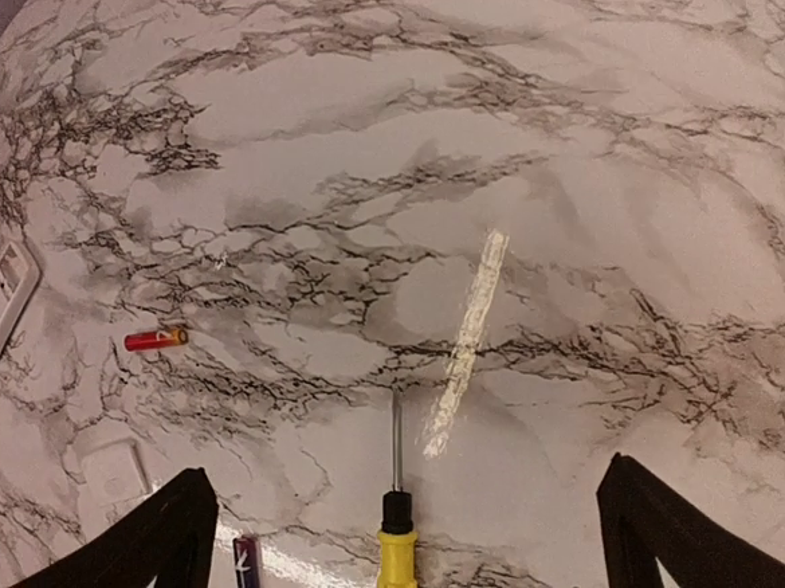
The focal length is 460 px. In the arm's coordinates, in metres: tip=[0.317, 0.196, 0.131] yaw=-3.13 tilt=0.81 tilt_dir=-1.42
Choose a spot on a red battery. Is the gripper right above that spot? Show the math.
Red battery: at (165, 338)
Spot straight below the gripper: (440, 453)
Gap right in the picture ≈ -0.153 m
Gap up in the picture ≈ 0.056 m
Picture right, in the arm's axes = (cos(yaw), sin(yaw)) = (cos(-3.13), sin(-3.13)) = (-1.000, -0.012)
Picture up, in the arm's axes = (-sin(yaw), cos(yaw)) = (0.012, -1.000)
Move = gap right × picture right + gap up × picture up = -0.153 × (-1.000, -0.012) + 0.056 × (0.012, -1.000) = (0.154, -0.054) m
Goal = tip + move = (0.317, 0.196) + (0.154, -0.054) = (0.471, 0.142) m
Length of the move = √(0.154² + (-0.054)²) = 0.163 m
Lined up (within 0.02 m)? 0.163 ≥ 0.02, so no
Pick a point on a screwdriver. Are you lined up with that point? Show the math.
Screwdriver: at (399, 534)
Spot straight below the gripper: (440, 453)
Gap right in the picture ≈ -0.018 m
Gap up in the picture ≈ -0.039 m
Picture right, in the arm's axes = (cos(yaw), sin(yaw)) = (cos(-3.13), sin(-3.13)) = (-1.000, -0.012)
Picture up, in the arm's axes = (-sin(yaw), cos(yaw)) = (0.012, -1.000)
Move = gap right × picture right + gap up × picture up = -0.018 × (-1.000, -0.012) + (-0.039) × (0.012, -1.000) = (0.018, 0.039) m
Goal = tip + move = (0.317, 0.196) + (0.018, 0.039) = (0.335, 0.235) m
Length of the move = √(0.018² + 0.039²) = 0.043 m
Lined up (within 0.02 m)? 0.043 ≥ 0.02, so no
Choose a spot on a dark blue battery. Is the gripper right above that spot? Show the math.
Dark blue battery: at (246, 561)
Spot straight below the gripper: (440, 453)
Gap right in the picture ≈ -0.100 m
Gap up in the picture ≈ -0.063 m
Picture right, in the arm's axes = (cos(yaw), sin(yaw)) = (cos(-3.13), sin(-3.13)) = (-1.000, -0.012)
Picture up, in the arm's axes = (-sin(yaw), cos(yaw)) = (0.012, -1.000)
Move = gap right × picture right + gap up × picture up = -0.100 × (-1.000, -0.012) + (-0.063) × (0.012, -1.000) = (0.099, 0.064) m
Goal = tip + move = (0.317, 0.196) + (0.099, 0.064) = (0.416, 0.260) m
Length of the move = √(0.099² + 0.064²) = 0.118 m
Lined up (within 0.02 m)? 0.118 ≥ 0.02, so no
